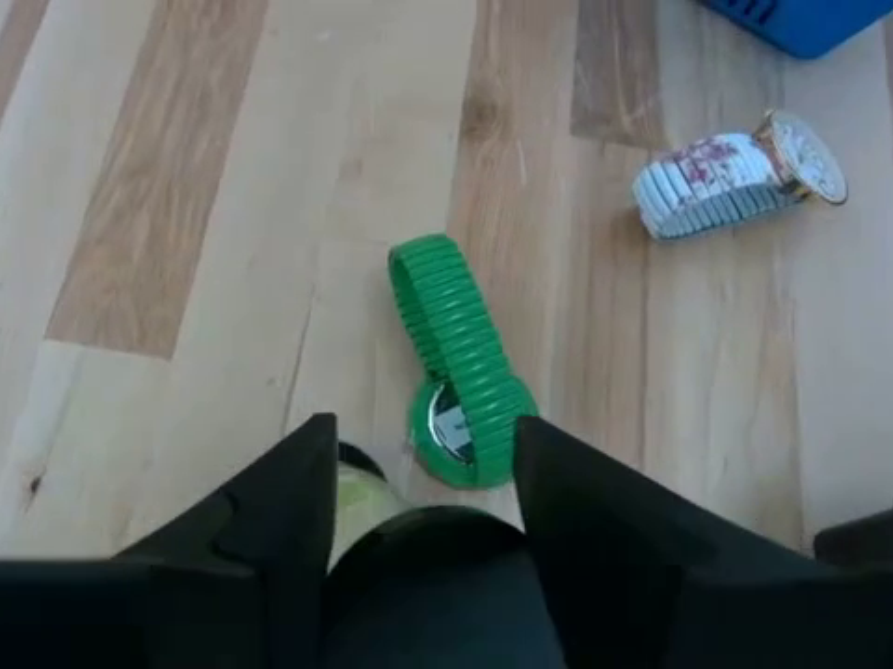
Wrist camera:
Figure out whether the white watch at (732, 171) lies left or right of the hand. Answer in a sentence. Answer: Pretty sure it's right.
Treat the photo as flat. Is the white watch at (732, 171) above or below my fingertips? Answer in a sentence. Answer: In the photo, the white watch at (732, 171) is above the fingertips.
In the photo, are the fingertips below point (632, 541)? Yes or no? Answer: No.
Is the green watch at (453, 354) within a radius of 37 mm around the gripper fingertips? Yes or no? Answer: no
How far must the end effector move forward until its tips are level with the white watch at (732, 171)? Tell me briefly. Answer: Around 106 mm forward.
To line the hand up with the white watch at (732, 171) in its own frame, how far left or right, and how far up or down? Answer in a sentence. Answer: Move the gripper 107 mm right and 38 mm up.
